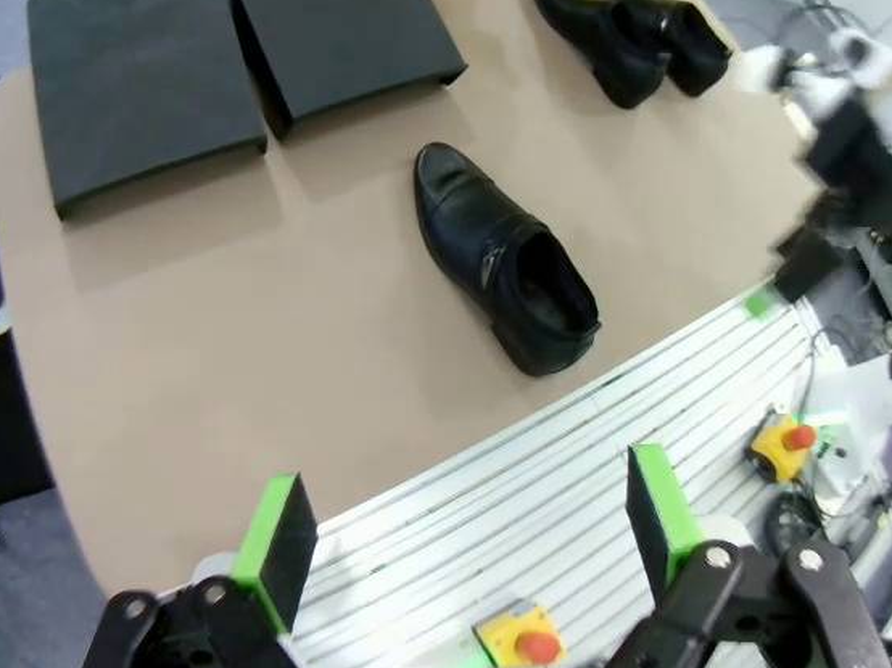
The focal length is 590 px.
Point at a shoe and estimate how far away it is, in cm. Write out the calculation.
Position in the image: (506, 256)
Endpoints: (459, 286), (542, 222)
Span in the image = √((542 − 459)² + (286 − 222)²) = 105 px
True span ≈ 10.2 cm
Distance = focal length × true span ÷ span in the image = 590 × 10.2 ÷ 105 = 57.3 cm
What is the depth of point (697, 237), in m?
0.734
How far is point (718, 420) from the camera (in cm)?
81.2
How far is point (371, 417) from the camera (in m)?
0.520
